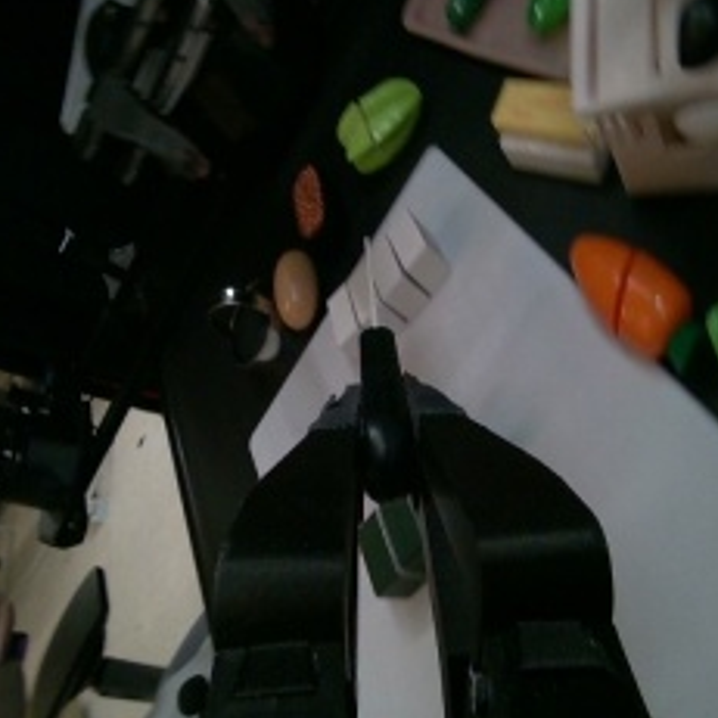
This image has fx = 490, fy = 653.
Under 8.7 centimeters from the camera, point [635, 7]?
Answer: no
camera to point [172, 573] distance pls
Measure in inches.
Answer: About 70.1 inches.
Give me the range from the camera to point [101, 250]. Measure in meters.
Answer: It's roughly 0.744 meters from the lens.
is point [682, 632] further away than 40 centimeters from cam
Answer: no
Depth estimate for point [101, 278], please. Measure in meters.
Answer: 0.765 meters or so.
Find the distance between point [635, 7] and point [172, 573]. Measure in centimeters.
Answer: That's roughly 190.1 centimeters.
